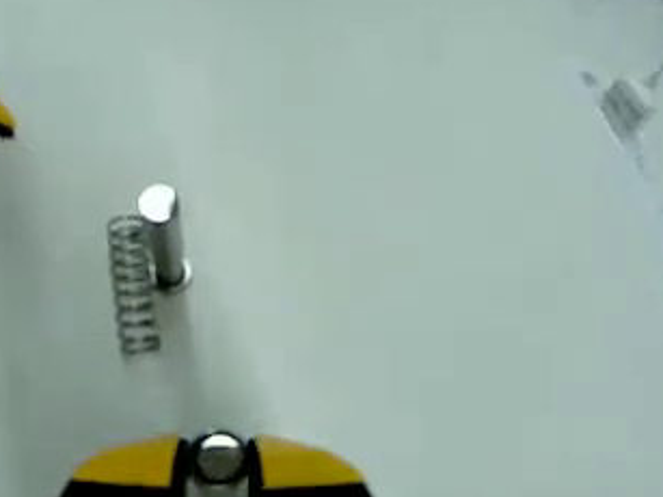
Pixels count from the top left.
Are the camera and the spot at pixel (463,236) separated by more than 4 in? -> yes
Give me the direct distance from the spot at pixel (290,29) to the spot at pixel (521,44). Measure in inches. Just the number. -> 7.4
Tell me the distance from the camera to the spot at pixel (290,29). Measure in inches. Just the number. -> 9.7
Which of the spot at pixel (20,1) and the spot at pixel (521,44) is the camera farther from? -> spot at pixel (521,44)
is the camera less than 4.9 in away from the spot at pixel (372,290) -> no
